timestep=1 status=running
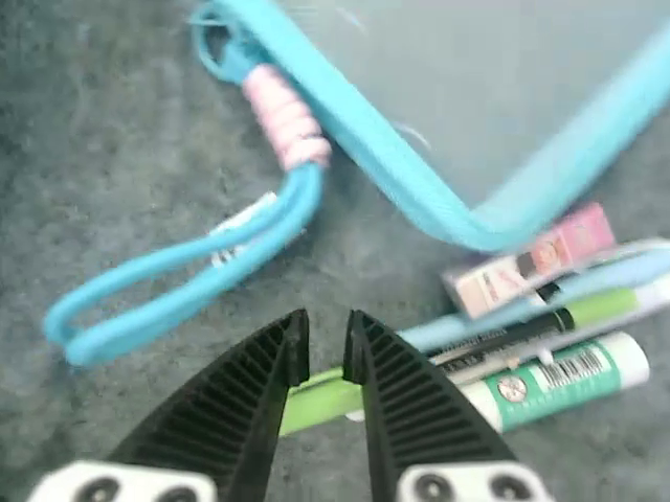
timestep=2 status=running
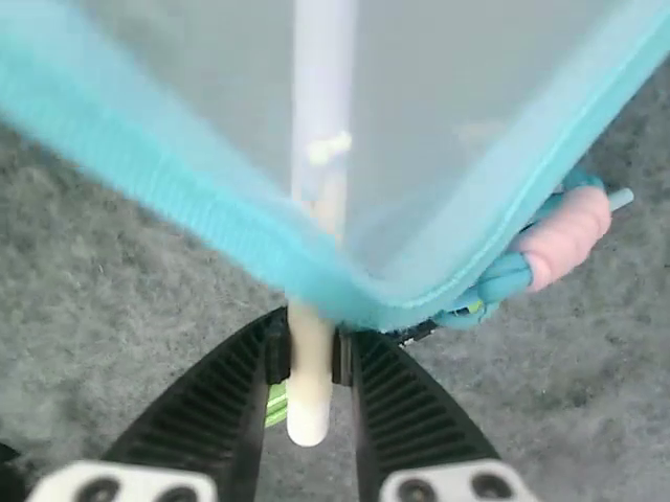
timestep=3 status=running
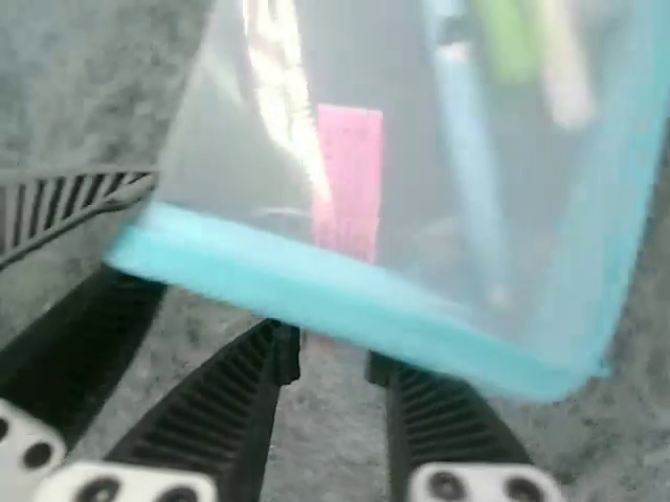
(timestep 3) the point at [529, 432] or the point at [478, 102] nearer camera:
the point at [478, 102]
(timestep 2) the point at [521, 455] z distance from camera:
21.8 centimetres
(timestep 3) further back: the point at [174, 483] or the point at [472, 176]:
the point at [472, 176]
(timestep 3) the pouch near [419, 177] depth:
16.9 centimetres
